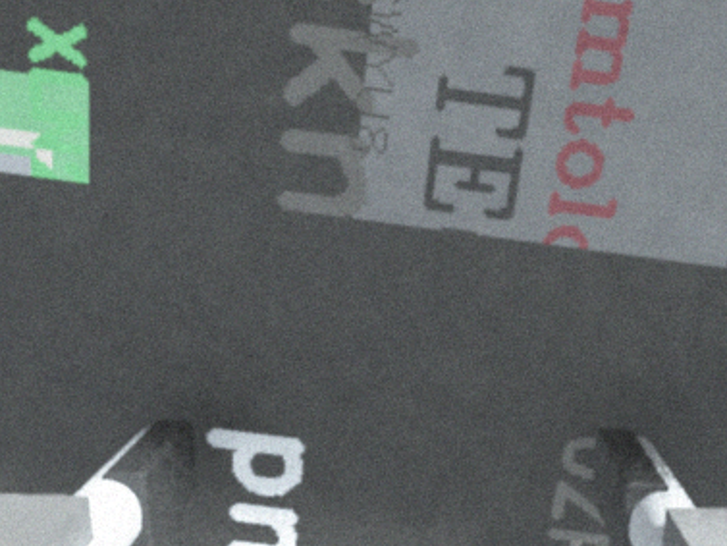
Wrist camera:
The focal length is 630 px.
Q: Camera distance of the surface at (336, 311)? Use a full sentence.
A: The camera sees the surface at (336, 311) at a depth of 6.0 inches.
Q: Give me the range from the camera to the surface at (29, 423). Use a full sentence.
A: The surface at (29, 423) is at a depth of 6.7 inches.
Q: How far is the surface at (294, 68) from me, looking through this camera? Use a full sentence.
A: From the viewpoint of this photo, the surface at (294, 68) is 5.6 inches away.
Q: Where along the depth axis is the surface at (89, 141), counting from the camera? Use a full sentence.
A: The camera depth at the surface at (89, 141) is 6.0 inches.
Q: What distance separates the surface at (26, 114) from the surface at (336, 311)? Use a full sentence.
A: The 3D distance between the surface at (26, 114) and the surface at (336, 311) comes to 3.2 inches.
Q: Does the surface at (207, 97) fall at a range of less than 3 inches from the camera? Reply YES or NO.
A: NO
